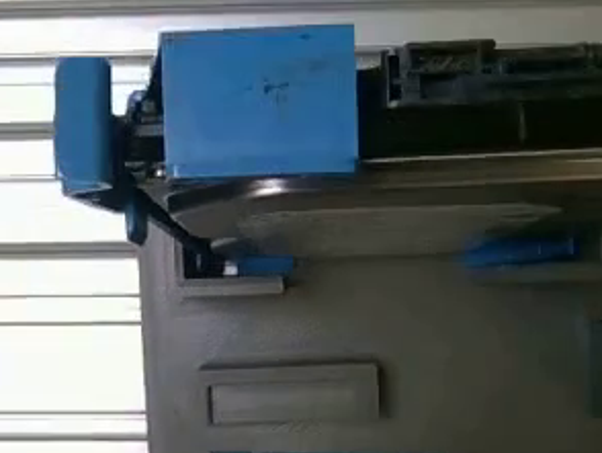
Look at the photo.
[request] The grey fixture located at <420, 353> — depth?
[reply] Looking through the camera, the grey fixture located at <420, 353> is about 25.9 centimetres away.
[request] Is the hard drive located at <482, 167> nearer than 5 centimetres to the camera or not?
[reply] Nope
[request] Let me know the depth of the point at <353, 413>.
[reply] The distance from the camera to the point at <353, 413> is 24.7 centimetres.
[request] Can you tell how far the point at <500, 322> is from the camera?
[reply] The distance between the lens and the point at <500, 322> is 26.0 centimetres.
